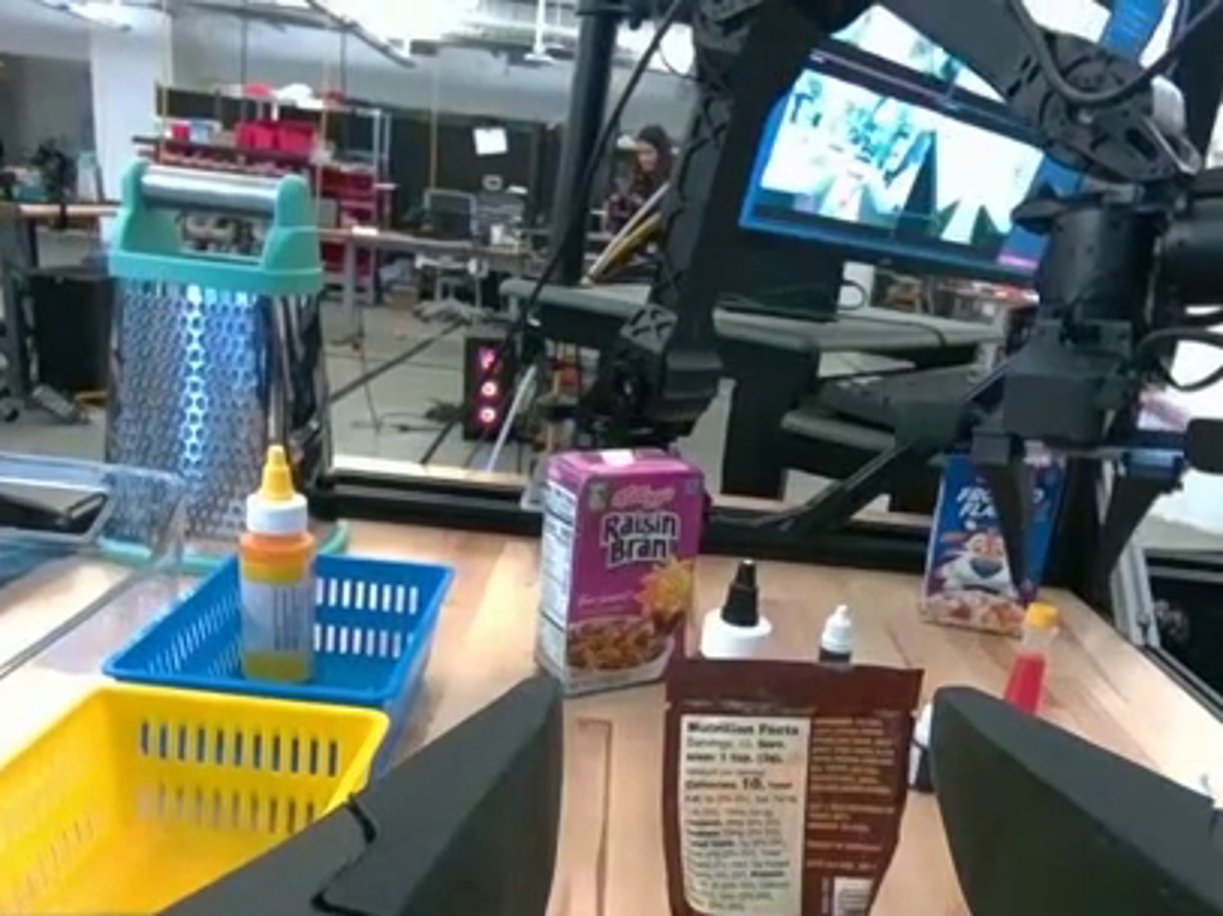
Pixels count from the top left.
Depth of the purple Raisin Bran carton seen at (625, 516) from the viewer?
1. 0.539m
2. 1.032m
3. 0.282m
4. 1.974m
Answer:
1
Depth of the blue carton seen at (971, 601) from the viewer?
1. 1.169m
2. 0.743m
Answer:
2
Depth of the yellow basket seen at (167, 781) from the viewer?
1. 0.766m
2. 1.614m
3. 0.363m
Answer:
3
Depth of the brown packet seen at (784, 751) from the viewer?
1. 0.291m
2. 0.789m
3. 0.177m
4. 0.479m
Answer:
1
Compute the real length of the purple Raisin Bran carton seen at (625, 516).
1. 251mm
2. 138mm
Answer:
2
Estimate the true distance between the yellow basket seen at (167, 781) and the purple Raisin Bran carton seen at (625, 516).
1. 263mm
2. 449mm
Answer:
1
